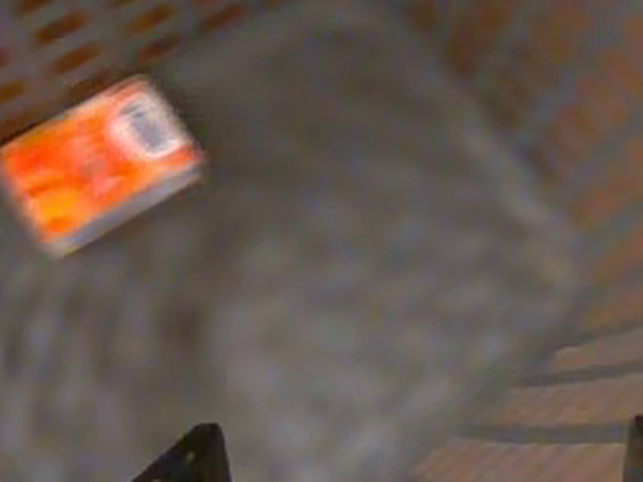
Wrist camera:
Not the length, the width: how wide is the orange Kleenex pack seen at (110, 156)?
About 0.080 metres across.
